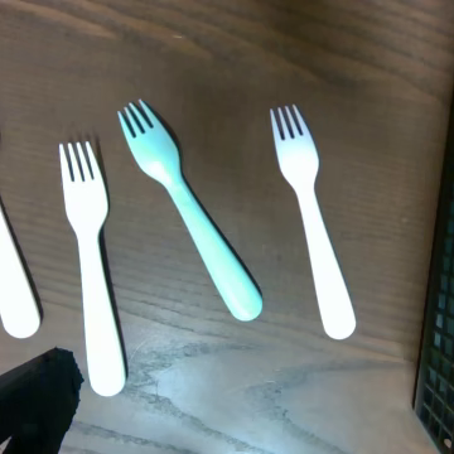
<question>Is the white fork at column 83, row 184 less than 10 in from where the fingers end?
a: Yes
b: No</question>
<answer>a</answer>
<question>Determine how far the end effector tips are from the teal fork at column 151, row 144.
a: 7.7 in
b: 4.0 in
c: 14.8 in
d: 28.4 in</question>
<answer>a</answer>
